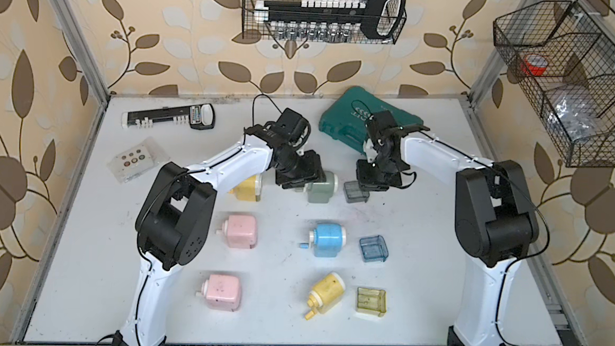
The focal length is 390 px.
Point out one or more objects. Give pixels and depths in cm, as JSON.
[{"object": "blue pencil sharpener", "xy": [325, 239], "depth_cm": 85.0}, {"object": "clear grey sharpener tray", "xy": [354, 195], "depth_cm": 100.0}, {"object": "green pencil sharpener", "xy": [319, 193], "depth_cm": 95.6}, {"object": "blue clear sharpener tray", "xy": [374, 249], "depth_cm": 92.0}, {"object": "black socket rail in basket", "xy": [379, 12], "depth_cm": 84.7}, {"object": "clear bag of coins", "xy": [147, 154], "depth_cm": 105.8}]
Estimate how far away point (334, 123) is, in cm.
110.6
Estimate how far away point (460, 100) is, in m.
1.23
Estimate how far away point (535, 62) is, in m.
0.81
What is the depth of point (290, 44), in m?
1.11
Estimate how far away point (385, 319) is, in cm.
81.9
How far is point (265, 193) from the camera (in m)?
1.01
